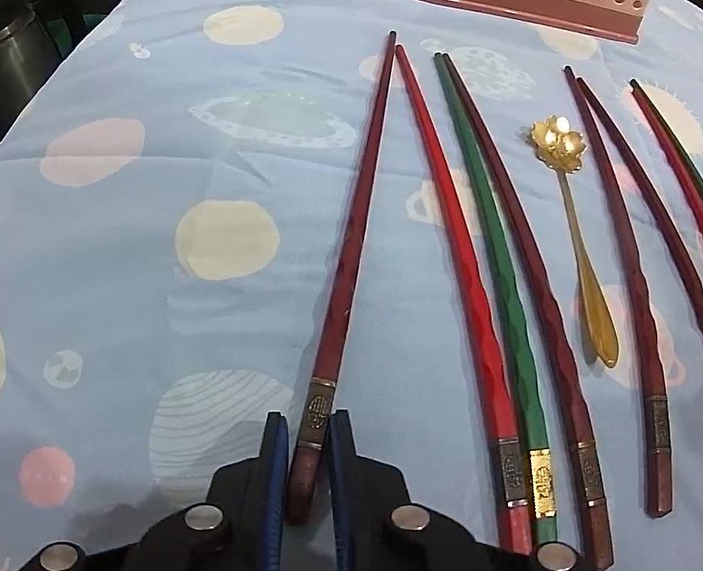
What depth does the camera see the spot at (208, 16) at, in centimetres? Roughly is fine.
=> approx. 24 centimetres
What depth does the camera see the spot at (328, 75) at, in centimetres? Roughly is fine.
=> approx. 21 centimetres
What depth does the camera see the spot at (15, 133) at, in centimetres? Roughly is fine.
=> approx. 18 centimetres
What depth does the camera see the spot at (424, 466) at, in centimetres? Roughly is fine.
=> approx. 12 centimetres
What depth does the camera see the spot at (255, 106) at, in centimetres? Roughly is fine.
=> approx. 19 centimetres
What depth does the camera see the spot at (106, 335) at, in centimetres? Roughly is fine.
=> approx. 13 centimetres
